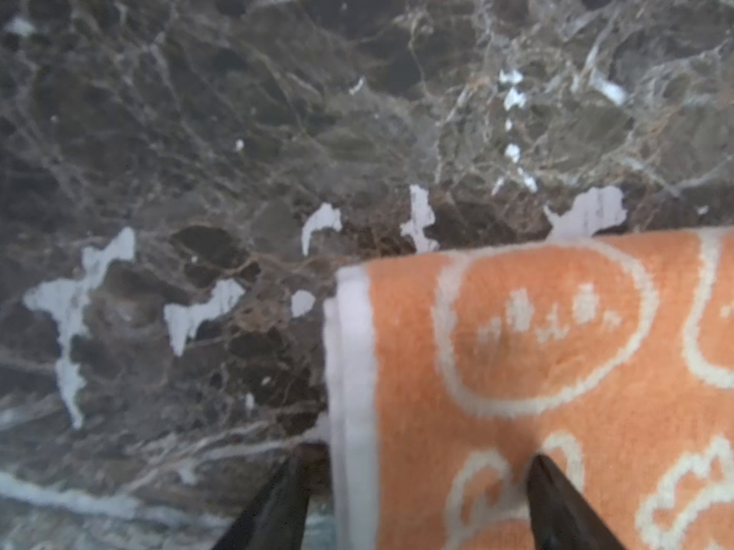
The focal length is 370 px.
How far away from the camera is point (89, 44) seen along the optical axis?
0.087 m

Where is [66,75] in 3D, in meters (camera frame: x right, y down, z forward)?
(-0.063, -0.040, 0.088)

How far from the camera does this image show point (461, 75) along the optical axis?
0.088 metres

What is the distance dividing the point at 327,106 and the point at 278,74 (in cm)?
1.2

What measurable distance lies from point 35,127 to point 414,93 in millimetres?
83

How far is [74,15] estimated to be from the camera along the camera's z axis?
86 millimetres

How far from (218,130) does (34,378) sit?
0.068 meters

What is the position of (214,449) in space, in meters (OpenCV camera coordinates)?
(-0.037, 0.041, 0.101)

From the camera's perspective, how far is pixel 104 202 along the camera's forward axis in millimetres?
92

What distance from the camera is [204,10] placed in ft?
0.282

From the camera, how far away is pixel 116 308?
0.096 m

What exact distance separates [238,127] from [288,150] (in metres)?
0.012

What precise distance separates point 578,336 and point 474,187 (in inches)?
1.63

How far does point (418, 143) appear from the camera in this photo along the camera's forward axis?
0.297 ft

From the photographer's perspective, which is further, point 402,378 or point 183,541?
point 183,541

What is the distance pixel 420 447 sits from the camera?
0.081 meters

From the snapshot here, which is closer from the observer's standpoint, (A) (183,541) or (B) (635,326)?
(B) (635,326)

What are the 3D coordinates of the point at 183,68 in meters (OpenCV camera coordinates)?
(-0.040, -0.043, 0.088)

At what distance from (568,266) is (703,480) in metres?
0.072

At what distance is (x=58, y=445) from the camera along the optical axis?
3.95 inches
